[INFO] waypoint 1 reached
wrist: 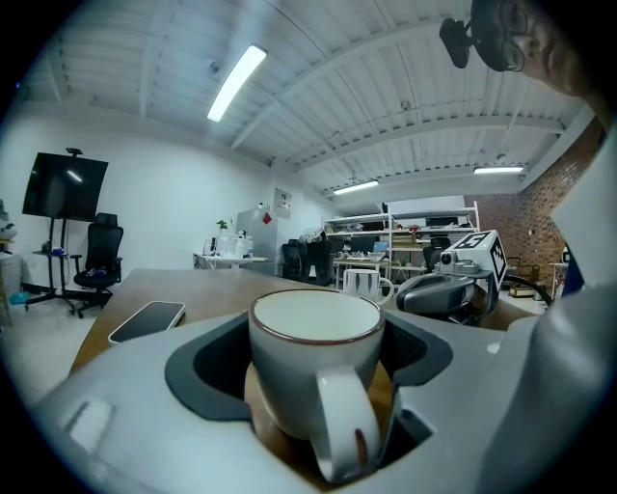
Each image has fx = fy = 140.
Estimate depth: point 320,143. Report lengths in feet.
Its depth is about 8.3 ft.

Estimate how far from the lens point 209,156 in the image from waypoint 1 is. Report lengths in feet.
Looks like 6.8 ft.

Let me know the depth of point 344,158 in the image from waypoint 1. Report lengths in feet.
It's 9.5 ft away.

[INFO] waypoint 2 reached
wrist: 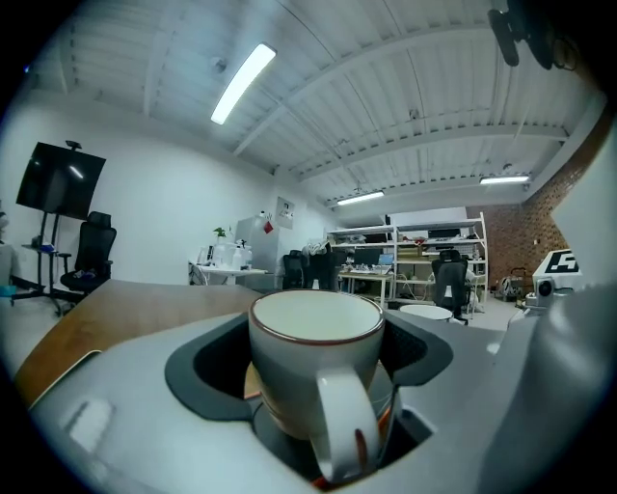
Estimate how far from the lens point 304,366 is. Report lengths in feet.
Somewhere near 0.2 ft.

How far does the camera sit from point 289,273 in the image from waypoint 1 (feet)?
Depth: 8.8 ft.

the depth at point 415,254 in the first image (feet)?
That's 12.8 ft.

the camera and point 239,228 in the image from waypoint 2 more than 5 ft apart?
Yep.

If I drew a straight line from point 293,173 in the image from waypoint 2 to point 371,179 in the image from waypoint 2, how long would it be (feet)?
Around 6.2 ft, point to point.

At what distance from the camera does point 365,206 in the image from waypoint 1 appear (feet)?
The depth is 14.4 ft.

